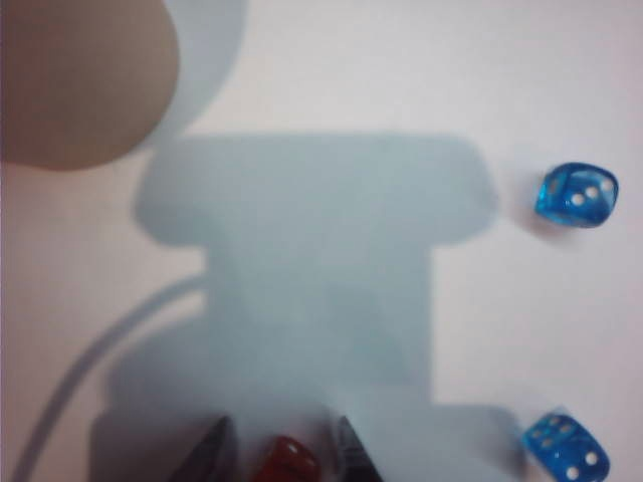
1. Compute the distance from the fingertips to the red dice.
0.5 inches
